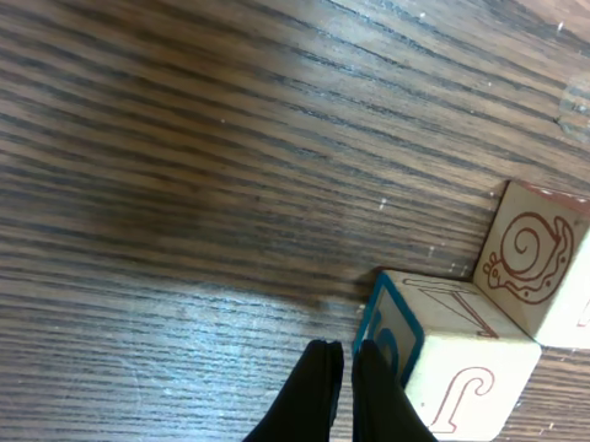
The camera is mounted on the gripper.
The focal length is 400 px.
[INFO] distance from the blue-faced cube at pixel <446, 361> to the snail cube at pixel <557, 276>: 1.2 inches
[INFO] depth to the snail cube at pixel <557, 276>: 3.2 inches
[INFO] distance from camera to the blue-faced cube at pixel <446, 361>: 3.1 inches
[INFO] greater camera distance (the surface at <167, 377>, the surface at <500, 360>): the surface at <167, 377>
